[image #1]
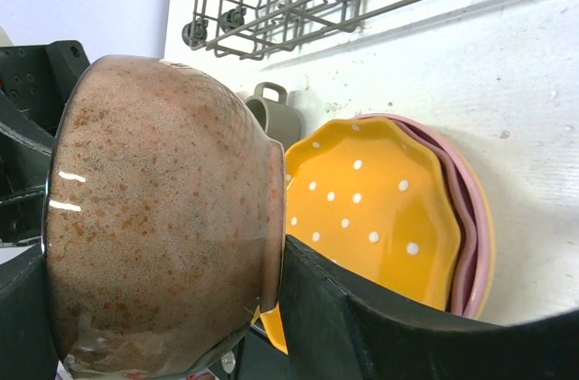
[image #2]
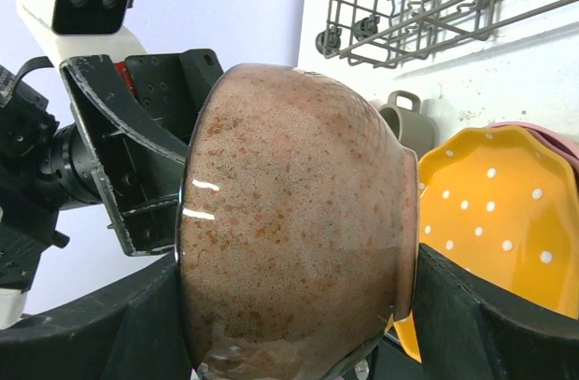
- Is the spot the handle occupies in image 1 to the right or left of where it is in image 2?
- left
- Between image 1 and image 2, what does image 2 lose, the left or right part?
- right
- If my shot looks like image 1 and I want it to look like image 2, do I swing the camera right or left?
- left
